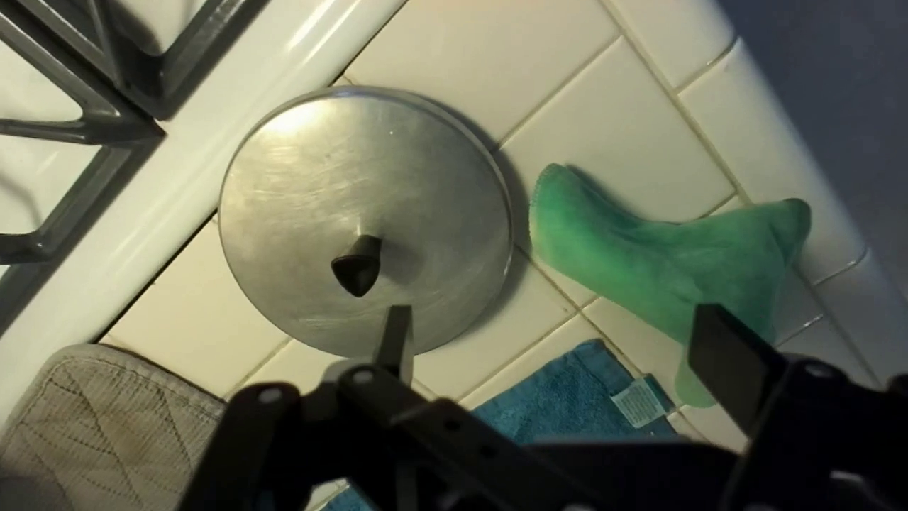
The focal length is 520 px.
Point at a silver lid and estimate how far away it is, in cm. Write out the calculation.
Location: (425, 163)
Edge pixels: (220, 229), (509, 211)
Size in the image = √((509 − 220)² + (229 − 211)²) = 290 px
Actual size ≈ 15.2 cm
Distance = focal length × actual size ÷ size in the image = 520 × 15.2 ÷ 290 = 27.3 cm
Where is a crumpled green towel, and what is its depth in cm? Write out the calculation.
Location: (652, 262)
Edge pixels: (532, 242), (782, 278)
Size in the image = √((782 − 532)² + (278 − 242)²) = 253 px
Actual size ≈ 11.6 cm
Distance = focal length × actual size ÷ size in the image = 520 × 11.6 ÷ 253 = 23.8 cm
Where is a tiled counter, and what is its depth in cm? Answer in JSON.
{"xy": [475, 57], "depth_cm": 25.8}
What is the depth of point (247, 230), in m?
0.276
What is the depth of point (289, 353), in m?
0.338
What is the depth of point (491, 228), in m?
0.273
